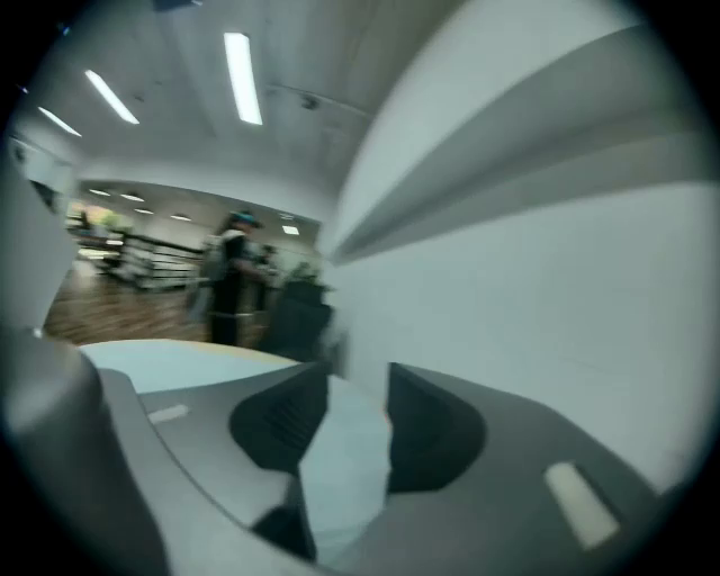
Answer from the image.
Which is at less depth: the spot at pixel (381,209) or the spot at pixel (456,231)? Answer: the spot at pixel (456,231)
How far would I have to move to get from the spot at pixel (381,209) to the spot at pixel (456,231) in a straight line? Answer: 1.5 feet
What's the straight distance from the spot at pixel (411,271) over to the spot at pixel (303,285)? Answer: 3.3 feet
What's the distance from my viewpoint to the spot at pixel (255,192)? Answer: 9.0 feet
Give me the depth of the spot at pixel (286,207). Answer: 9.6 feet
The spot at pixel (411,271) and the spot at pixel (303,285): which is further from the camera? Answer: the spot at pixel (303,285)
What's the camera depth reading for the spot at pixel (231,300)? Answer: 4.3 feet
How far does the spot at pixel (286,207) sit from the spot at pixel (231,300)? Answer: 7.4 feet
